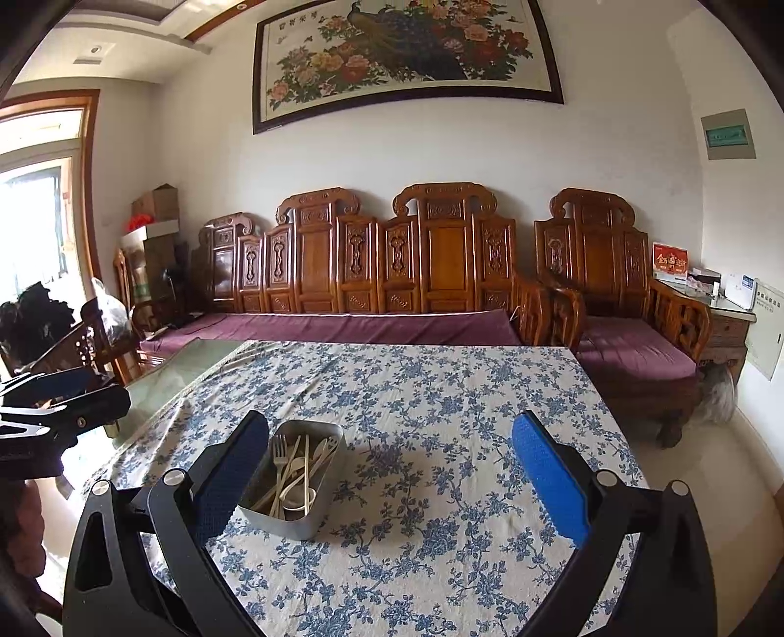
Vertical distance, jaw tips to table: 0.303 metres
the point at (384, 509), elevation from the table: 0.000 metres
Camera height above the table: 0.385 metres
